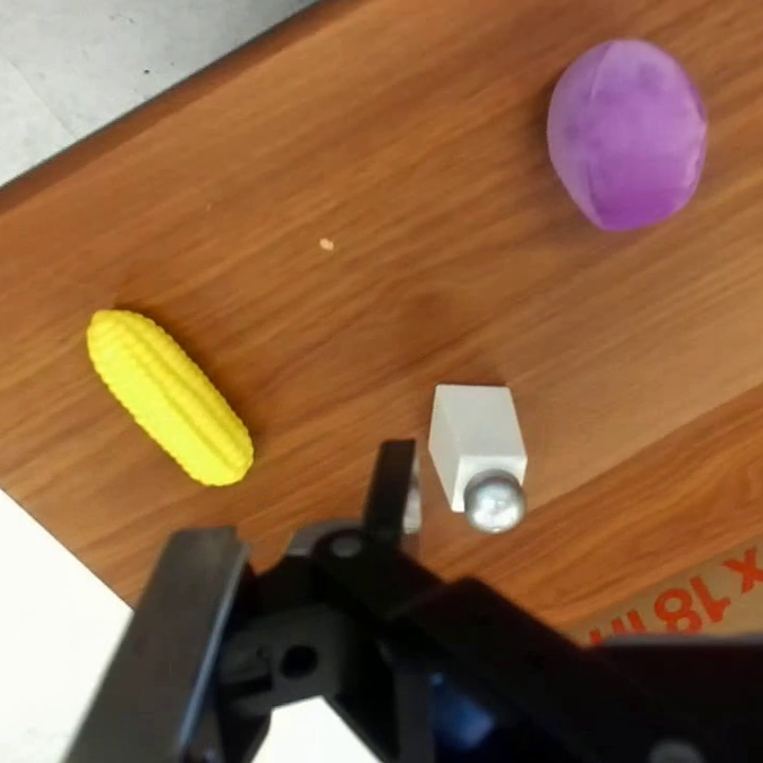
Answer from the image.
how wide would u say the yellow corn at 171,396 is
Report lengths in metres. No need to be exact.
0.03
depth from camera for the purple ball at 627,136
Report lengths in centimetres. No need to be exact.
27
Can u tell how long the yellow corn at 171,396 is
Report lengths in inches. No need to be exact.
4
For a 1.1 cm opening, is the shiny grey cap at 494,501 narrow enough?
no
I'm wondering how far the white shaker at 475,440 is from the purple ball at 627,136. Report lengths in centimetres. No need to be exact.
14
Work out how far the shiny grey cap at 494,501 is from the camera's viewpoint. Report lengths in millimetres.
310
